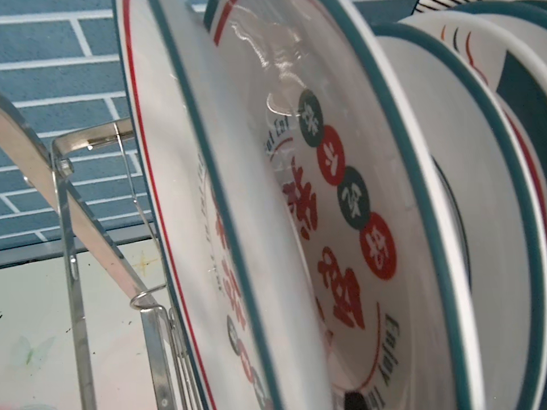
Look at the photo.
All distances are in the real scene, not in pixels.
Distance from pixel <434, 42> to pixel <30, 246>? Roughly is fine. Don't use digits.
sixty-one centimetres
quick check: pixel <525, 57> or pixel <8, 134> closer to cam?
pixel <525, 57>
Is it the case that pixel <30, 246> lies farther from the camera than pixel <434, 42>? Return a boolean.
true
